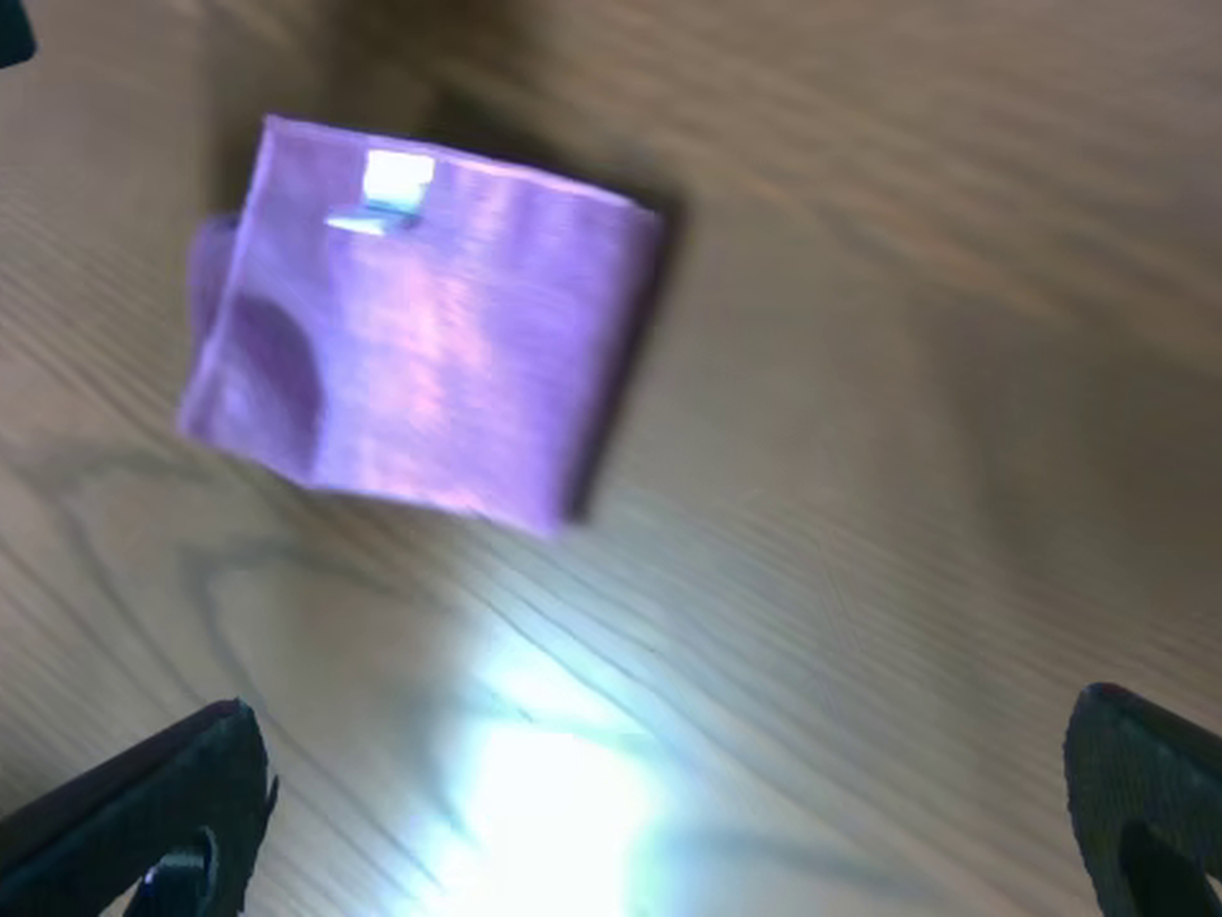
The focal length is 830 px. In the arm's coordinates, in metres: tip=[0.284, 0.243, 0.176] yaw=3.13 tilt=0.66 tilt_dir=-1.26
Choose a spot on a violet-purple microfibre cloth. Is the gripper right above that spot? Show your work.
Violet-purple microfibre cloth: at (408, 355)
Where the gripper would land: (782, 669)
Error right in the picture ≈ -0.120 m
Error up in the picture ≈ 0.102 m
Picture right, in the arm's axes = (cos(yaw), sin(yaw)) = (cos(3.13), sin(3.13)) = (-1.000, 0.012)
Picture up, in the arm's axes = (-sin(yaw), cos(yaw)) = (-0.012, -1.000)
Move = error right · picture right + error up · picture up = -0.120 · (-1.000, 0.012) + 0.102 · (-0.012, -1.000) = (0.119, -0.103) m
Goal = tip + move = (0.284, 0.243) + (0.119, -0.103) = (0.403, 0.140) m
Distance to move = √(0.119² + (-0.103)²) = 0.157 m
Lined up (within 0.02 m)? 0.157 ≥ 0.02, so no
